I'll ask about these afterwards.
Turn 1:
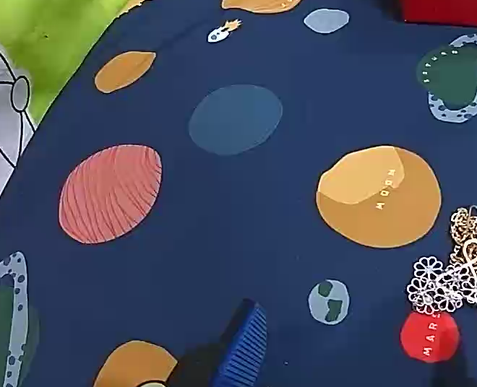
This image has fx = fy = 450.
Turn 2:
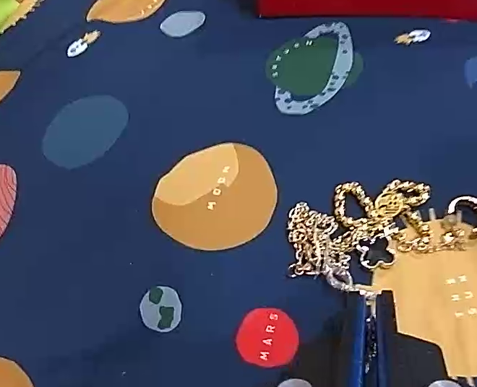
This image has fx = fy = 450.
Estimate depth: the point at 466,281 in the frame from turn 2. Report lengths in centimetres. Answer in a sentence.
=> The point at 466,281 in the frame from turn 2 has a depth from the camera of 13.6 centimetres.
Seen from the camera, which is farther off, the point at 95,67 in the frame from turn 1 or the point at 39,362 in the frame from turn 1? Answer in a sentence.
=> Comparing the point at 39,362 in the frame from turn 1 and the point at 95,67 in the frame from turn 1, the more distant object is the point at 95,67 in the frame from turn 1.
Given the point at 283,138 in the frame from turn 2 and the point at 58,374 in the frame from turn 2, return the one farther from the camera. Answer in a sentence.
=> Out of the point at 283,138 in the frame from turn 2 and the point at 58,374 in the frame from turn 2, the one further from the camera is the point at 283,138 in the frame from turn 2.
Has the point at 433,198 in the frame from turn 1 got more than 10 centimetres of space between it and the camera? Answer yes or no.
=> Yes
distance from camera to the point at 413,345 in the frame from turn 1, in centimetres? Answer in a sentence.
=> The estimated depth of the point at 413,345 in the frame from turn 1 from the camera is 12.5 centimetres.
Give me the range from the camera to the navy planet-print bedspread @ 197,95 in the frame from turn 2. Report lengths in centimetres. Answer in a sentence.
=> The estimated depth of the navy planet-print bedspread @ 197,95 in the frame from turn 2 from the camera is 19.4 centimetres.
